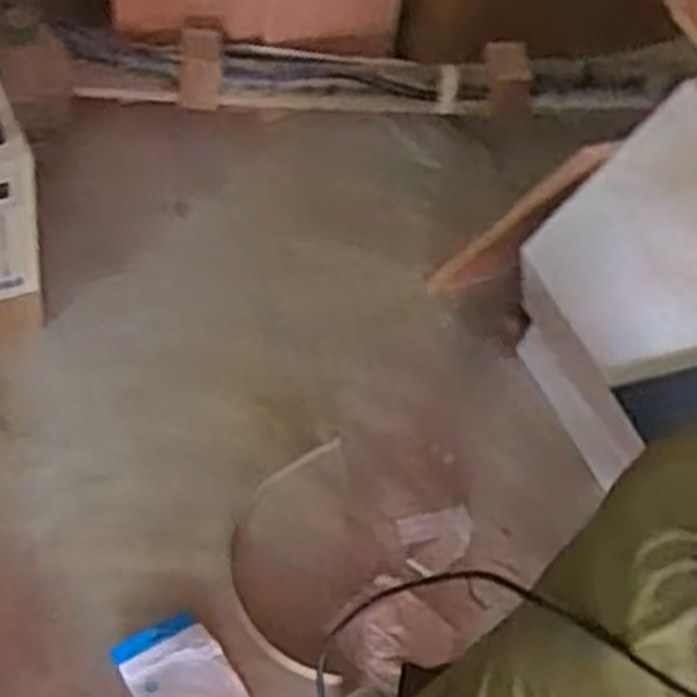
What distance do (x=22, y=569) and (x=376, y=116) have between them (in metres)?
1.121

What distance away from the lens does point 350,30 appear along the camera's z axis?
2135 mm

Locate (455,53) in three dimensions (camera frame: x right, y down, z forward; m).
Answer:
(0.214, -0.606, 2.237)

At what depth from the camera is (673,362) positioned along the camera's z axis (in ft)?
4.743

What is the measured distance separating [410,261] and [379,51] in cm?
50.5

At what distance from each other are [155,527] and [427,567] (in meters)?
0.447

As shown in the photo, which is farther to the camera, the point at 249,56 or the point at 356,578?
the point at 249,56

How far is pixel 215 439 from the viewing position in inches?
68.92

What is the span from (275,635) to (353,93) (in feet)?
3.581

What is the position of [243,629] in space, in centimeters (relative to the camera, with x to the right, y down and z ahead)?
(-16.0, 43.0, 154.1)

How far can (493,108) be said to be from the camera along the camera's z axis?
7.081ft

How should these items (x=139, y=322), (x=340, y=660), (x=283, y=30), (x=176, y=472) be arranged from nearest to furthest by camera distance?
1. (x=340, y=660)
2. (x=176, y=472)
3. (x=139, y=322)
4. (x=283, y=30)

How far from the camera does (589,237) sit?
1567 millimetres

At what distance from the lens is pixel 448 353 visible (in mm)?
1917

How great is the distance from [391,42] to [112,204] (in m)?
0.667

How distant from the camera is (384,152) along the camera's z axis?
6.914 ft

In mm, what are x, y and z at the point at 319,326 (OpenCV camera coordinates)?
(-56, -39, 1916)

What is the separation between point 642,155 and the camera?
150.4 cm

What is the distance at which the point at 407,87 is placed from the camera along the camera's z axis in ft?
6.951

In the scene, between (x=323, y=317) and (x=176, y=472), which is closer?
(x=176, y=472)

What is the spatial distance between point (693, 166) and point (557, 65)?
2.446 feet

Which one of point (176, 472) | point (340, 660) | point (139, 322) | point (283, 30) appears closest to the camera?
point (340, 660)
